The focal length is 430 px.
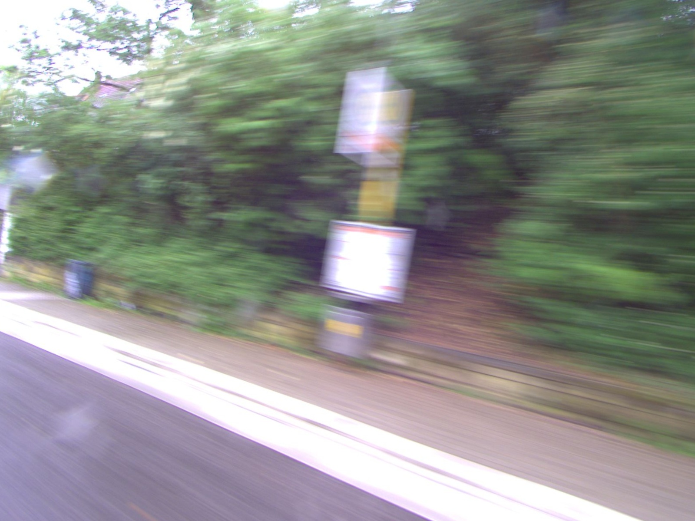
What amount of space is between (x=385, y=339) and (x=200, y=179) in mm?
6405

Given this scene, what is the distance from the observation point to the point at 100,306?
821 centimetres

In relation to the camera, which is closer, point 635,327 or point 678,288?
point 635,327

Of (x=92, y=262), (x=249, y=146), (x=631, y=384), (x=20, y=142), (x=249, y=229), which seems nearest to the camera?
(x=631, y=384)

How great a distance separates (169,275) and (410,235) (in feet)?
14.4

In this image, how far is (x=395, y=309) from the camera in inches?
246

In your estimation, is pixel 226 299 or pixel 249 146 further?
pixel 226 299

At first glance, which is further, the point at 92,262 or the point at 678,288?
the point at 92,262

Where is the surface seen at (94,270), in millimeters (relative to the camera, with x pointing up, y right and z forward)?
(-207, -5267, 8896)

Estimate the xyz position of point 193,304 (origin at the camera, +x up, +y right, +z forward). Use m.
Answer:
(-0.75, -2.71, 7.53)

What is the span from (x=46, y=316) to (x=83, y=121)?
193 inches

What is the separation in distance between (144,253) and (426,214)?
5.79m

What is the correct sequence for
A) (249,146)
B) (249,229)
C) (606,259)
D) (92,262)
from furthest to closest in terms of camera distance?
1. (92,262)
2. (249,229)
3. (249,146)
4. (606,259)

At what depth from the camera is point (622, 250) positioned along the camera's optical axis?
487cm

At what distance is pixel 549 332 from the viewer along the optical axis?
4998 millimetres

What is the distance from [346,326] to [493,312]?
6.88 ft

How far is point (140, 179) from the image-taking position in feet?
33.1

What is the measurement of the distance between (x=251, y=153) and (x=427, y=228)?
379 centimetres

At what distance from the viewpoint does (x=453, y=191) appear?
755 centimetres

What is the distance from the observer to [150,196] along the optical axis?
8.29 metres

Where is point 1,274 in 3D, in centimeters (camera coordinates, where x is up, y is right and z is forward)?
(-38, -948, 1168)

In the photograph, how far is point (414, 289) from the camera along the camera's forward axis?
678 centimetres

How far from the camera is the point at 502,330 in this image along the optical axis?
18.3ft
